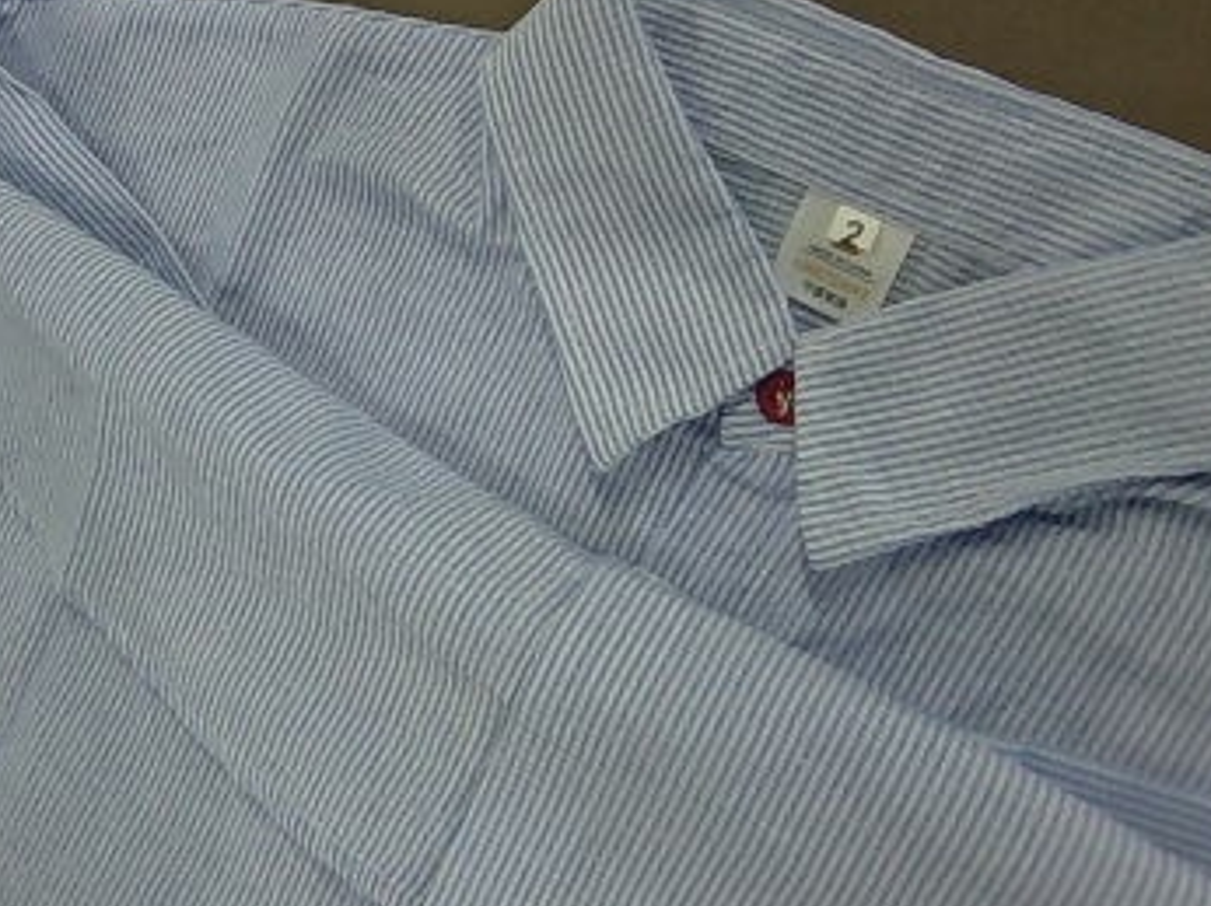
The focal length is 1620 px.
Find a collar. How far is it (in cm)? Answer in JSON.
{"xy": [1118, 320], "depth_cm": 32.9}
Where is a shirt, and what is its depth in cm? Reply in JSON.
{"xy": [278, 652], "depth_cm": 40.9}
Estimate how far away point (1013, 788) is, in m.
0.32
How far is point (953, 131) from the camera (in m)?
0.35
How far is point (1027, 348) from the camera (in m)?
0.34
